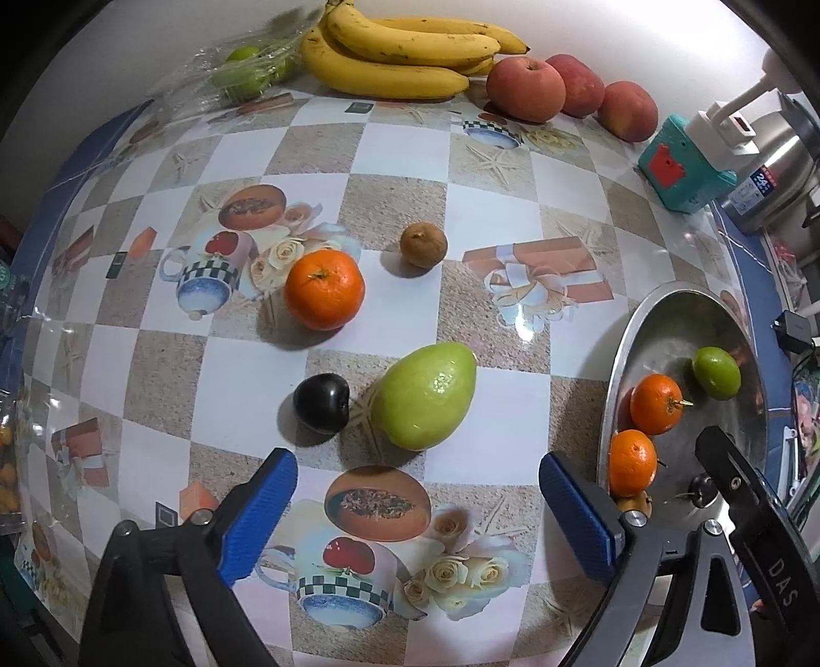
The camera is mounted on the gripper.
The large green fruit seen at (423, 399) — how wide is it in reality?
About 3.7 cm
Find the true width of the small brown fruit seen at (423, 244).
About 2.5 cm
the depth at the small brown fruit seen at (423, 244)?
About 15.3 cm
